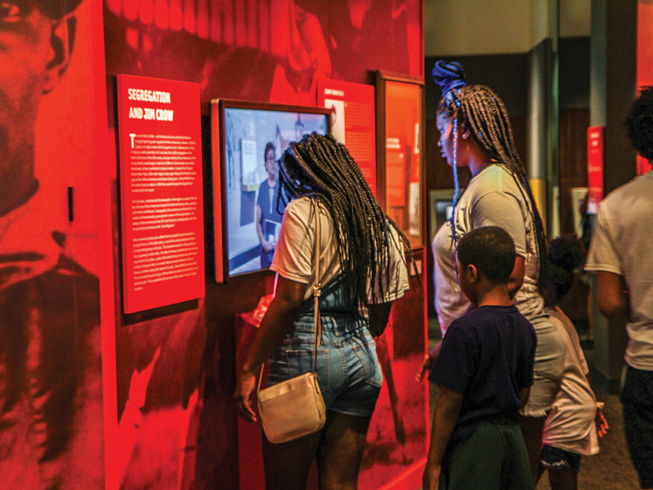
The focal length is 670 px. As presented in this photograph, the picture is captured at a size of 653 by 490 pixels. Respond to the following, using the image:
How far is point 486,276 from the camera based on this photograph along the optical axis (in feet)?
6.82

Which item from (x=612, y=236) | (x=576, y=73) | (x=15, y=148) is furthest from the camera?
(x=576, y=73)

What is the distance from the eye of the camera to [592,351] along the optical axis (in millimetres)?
7154

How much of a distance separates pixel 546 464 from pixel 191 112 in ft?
6.81

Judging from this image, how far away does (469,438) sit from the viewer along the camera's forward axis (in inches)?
79.7

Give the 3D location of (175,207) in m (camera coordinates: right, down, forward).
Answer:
(-0.56, -0.14, 2.48)

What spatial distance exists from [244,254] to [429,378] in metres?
1.11

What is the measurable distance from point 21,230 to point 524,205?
176cm

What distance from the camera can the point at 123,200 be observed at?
227cm

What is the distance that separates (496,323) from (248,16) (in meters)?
1.69

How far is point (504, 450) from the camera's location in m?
2.02

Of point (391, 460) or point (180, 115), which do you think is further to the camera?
point (391, 460)

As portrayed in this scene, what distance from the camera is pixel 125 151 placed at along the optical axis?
7.40 feet

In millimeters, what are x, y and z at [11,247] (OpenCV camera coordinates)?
(-906, 8, 1894)

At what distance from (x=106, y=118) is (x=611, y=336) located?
5040 millimetres

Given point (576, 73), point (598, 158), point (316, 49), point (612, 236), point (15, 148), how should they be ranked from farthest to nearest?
point (576, 73) > point (598, 158) > point (316, 49) > point (612, 236) > point (15, 148)

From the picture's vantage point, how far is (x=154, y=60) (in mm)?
2395

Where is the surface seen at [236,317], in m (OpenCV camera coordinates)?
(-0.39, 0.31, 2.85)

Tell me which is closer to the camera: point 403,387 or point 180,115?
point 180,115

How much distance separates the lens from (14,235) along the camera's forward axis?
6.23 feet

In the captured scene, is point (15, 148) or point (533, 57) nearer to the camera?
point (15, 148)

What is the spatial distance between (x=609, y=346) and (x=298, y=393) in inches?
177

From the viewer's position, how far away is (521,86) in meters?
10.1
